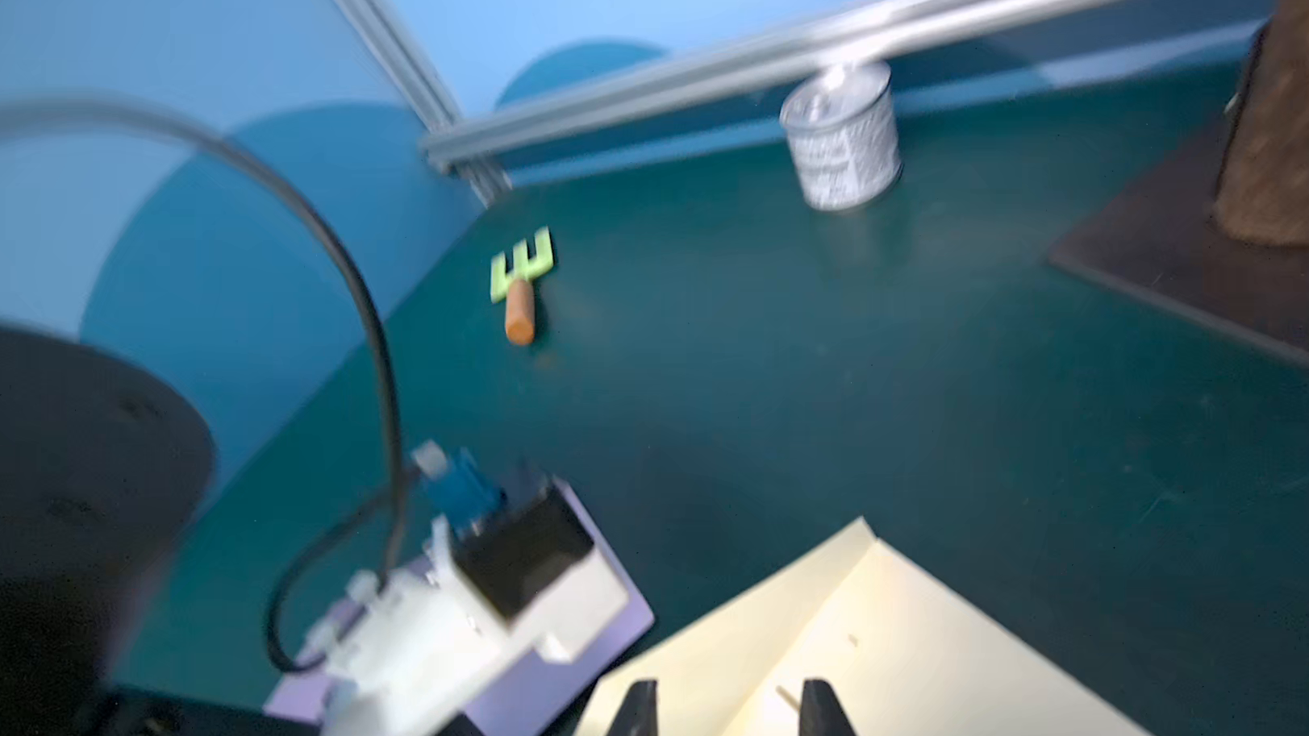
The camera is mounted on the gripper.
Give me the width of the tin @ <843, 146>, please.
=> 7.8 centimetres
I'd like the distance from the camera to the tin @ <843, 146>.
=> 38.8 centimetres
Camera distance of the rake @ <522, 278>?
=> 55.8 centimetres
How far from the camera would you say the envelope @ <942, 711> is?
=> 19.8 centimetres
